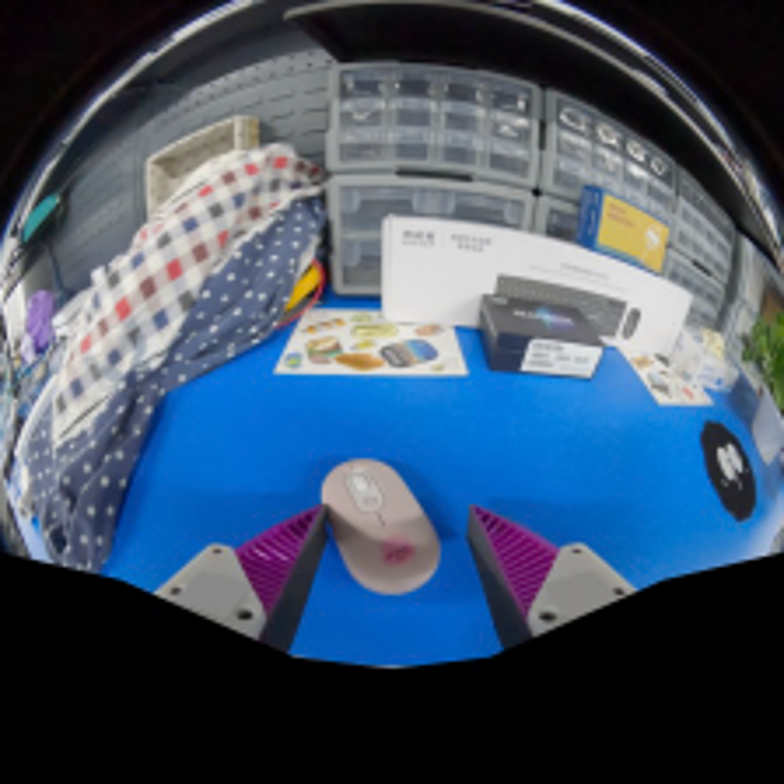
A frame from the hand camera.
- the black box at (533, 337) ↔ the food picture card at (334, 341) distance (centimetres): 23.4
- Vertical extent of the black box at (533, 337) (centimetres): 5.5
